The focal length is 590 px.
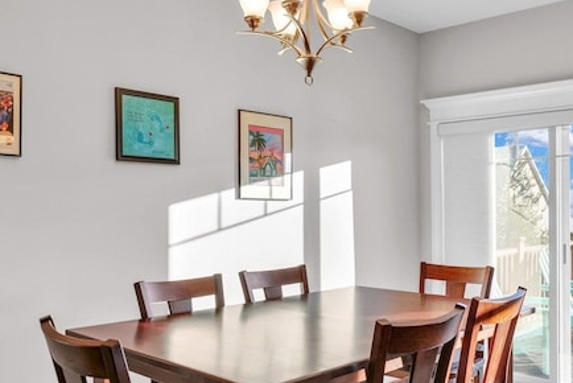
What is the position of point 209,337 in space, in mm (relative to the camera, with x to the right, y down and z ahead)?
(-257, 489, 1994)

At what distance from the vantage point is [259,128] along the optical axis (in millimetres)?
3614

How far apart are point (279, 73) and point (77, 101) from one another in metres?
1.33

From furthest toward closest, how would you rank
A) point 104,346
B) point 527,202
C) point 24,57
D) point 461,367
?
point 527,202, point 24,57, point 461,367, point 104,346

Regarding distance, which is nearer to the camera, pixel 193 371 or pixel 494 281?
pixel 193 371

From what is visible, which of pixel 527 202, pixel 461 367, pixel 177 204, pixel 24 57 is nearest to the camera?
pixel 461 367

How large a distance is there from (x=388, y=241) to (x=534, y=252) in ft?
3.51

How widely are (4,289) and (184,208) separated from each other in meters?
0.96

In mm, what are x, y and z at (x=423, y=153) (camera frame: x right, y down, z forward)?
(1129, -311, 4806)

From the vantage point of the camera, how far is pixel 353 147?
14.0 feet

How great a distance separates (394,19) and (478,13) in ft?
2.05

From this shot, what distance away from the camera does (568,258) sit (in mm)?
3965

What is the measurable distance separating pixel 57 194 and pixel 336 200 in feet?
6.28

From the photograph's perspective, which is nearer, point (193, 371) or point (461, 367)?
point (193, 371)

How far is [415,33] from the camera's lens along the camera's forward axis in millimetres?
4785

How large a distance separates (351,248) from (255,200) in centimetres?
97

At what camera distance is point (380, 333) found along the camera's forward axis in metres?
1.53

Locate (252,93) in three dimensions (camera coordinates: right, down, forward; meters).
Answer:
(-0.20, -0.59, 3.61)

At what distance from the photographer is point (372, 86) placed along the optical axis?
4411 millimetres

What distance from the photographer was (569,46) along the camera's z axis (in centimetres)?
397

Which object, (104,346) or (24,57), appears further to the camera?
(24,57)

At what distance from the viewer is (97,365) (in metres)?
1.44

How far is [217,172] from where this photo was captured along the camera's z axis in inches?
134
